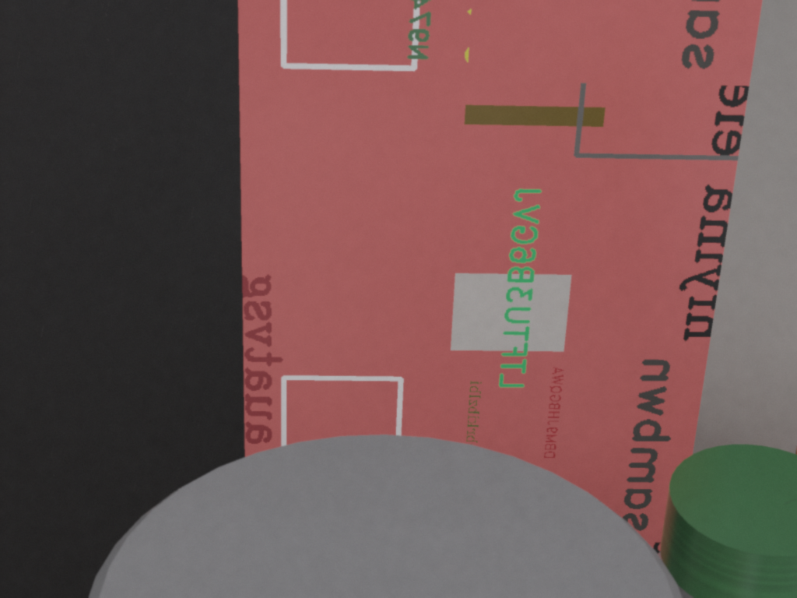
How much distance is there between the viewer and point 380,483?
246 mm

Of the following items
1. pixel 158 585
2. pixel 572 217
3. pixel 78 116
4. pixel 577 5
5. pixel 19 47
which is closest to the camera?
pixel 158 585

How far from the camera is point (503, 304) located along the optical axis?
34.9 cm

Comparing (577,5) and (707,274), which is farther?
(707,274)

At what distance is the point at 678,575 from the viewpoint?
0.900 feet

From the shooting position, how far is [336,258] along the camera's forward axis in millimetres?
342

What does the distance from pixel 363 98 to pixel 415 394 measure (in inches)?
2.76

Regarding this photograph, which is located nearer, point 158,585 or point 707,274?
point 158,585

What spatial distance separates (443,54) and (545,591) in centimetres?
12.8

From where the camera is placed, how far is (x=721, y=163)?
1.094 ft

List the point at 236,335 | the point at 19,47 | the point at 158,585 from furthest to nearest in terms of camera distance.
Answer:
the point at 236,335 > the point at 19,47 > the point at 158,585

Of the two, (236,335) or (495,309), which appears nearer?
(495,309)

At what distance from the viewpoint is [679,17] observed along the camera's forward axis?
317 mm

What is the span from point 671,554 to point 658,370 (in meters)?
0.088

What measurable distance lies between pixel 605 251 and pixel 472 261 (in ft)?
0.089

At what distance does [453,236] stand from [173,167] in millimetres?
611

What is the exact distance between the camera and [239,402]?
1088 mm

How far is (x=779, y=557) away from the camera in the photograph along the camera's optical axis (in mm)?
262

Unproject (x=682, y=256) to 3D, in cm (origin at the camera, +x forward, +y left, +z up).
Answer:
(34.4, -5.9, 0.9)

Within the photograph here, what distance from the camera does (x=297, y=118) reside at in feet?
1.067

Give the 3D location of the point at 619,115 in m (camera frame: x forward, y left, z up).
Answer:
(0.327, -0.043, 0.036)

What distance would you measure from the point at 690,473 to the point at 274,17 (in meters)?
0.115

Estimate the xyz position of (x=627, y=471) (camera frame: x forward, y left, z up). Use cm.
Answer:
(37.2, -5.1, -3.8)
